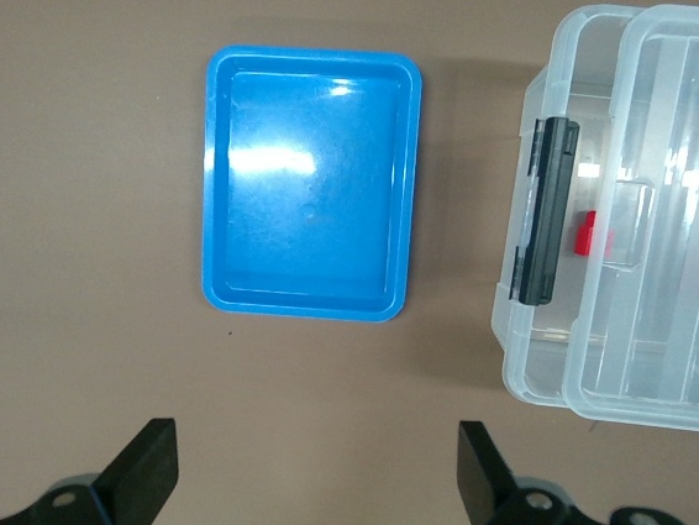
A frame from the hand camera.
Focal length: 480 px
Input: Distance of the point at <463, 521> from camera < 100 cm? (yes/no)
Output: Yes
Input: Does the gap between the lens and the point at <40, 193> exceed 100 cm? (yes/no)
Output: No
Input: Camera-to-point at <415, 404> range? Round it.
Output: That's 66 cm.
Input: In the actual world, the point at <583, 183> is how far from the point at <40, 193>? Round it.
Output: About 71 cm apart.
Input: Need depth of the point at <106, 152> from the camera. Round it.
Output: Close to 63 cm.
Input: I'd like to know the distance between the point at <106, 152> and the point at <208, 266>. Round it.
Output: About 20 cm.
